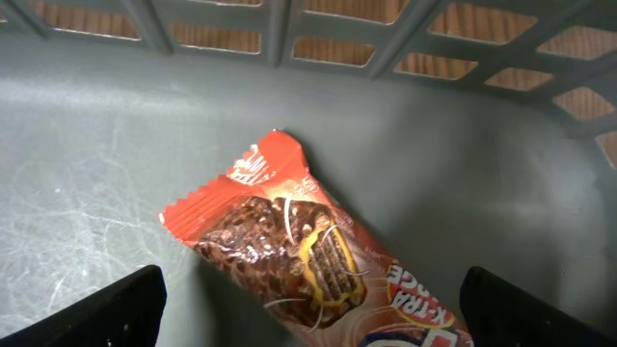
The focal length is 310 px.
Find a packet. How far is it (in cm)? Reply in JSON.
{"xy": [260, 221], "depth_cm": 10.2}
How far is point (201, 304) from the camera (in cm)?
10.9
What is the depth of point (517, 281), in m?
0.130
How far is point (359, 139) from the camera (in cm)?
12.3
